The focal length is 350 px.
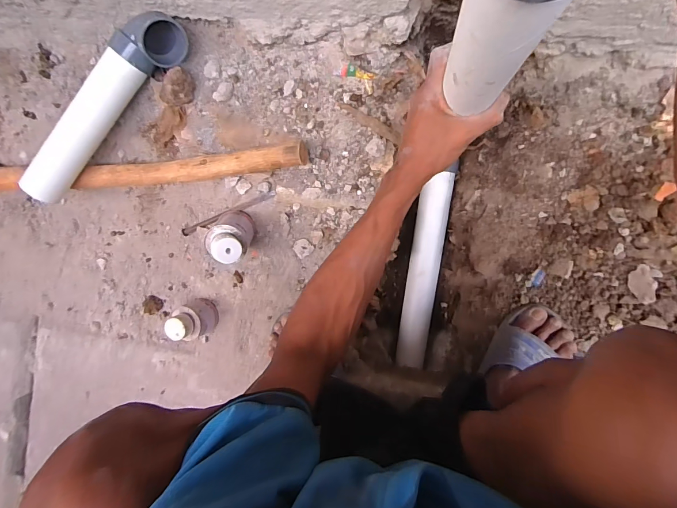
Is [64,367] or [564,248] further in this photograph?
[64,367]

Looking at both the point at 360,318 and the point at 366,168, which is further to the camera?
the point at 366,168

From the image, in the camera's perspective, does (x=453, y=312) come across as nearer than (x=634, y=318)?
No

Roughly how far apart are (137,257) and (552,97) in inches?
29.93

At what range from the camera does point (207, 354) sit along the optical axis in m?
0.681

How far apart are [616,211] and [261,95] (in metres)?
0.567

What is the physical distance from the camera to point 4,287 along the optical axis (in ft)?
2.512

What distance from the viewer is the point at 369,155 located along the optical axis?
57.4cm

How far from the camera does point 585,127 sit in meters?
0.512

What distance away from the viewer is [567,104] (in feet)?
1.654

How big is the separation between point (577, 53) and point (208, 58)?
1.773ft

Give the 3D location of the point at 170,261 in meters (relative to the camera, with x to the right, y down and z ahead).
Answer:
(-0.322, 0.015, 0.676)

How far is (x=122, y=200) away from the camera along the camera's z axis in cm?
66.0

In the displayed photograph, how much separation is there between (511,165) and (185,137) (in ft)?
1.764

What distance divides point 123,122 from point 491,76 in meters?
0.603

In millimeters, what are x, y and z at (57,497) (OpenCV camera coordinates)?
(-169, 147, 212)

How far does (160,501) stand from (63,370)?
2.333 feet

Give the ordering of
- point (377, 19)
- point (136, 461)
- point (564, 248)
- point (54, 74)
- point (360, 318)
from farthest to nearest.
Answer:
point (54, 74) → point (564, 248) → point (377, 19) → point (360, 318) → point (136, 461)

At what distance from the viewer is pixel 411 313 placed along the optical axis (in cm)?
71.2

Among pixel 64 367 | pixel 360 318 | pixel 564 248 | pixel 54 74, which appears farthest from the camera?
pixel 64 367

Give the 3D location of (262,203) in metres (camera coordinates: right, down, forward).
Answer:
(-0.131, -0.088, 0.608)

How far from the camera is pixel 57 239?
715mm

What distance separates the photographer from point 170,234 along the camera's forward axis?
66.5 centimetres
